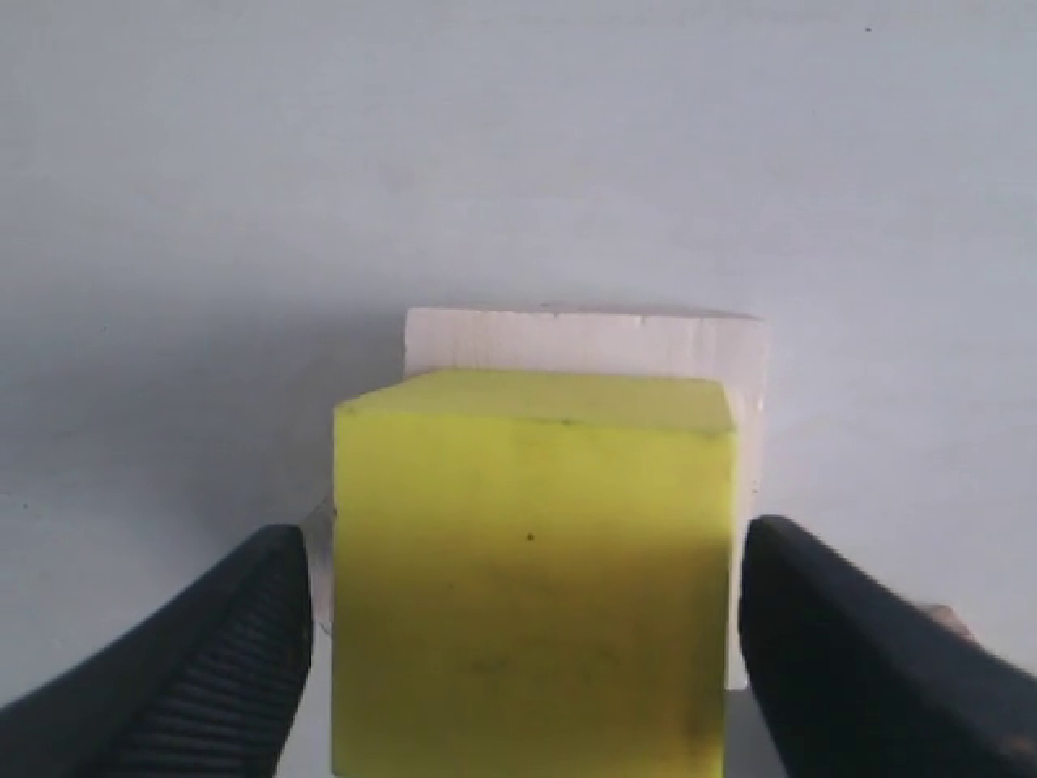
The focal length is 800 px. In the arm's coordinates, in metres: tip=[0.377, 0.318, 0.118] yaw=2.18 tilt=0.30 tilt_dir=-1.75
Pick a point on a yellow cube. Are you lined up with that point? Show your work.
Yellow cube: pixel (535, 530)
Where the gripper would land: (526, 581)
Offset right in the picture ≈ 0.001 m
Offset up in the picture ≈ 0.009 m
Picture right, in the arm's axes = (cos(yaw), sin(yaw)) = (cos(2.18), sin(2.18)) = (-0.572, 0.820)
Picture up, in the arm's axes = (-sin(yaw), cos(yaw)) = (-0.820, -0.572)
Move = offset right × picture right + offset up × picture up = 0.001 × (-0.572, 0.820) + 0.009 × (-0.820, -0.572) = (-0.008, -0.004) m
New position = tip + move = (0.377, 0.318) + (-0.008, -0.004) = (0.369, 0.314) m
Distance to move = √((-0.008)² + (-0.004)²) = 0.009 m
Lined up (within 0.02 m)? 0.009 < 0.02, so yes
